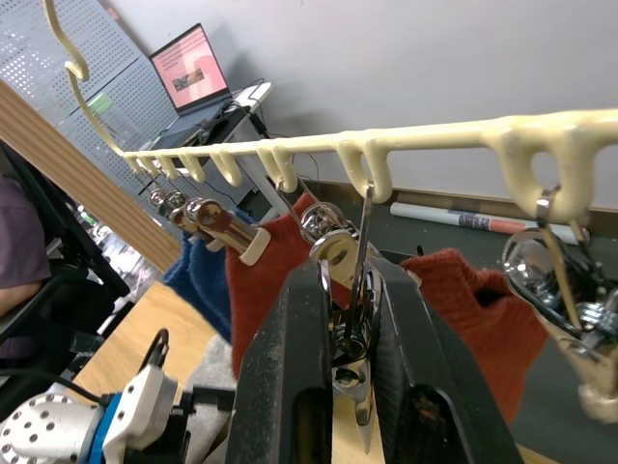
1. What distance separates point <218, 86> from the camera (centimetres)? Round it.
124
2. depth from camera for point <398, 280>
Use centimetres. Round it.
8
3. Any idea how far point <29, 182> is from point <75, 228> (centimetres)? Round it.
18
4. Which is more close to camera, point <319, 344> or point <29, 182>?
point <319, 344>
5. I want to know how far point <75, 228> is from the camera. Use centimetres. Round it.
118
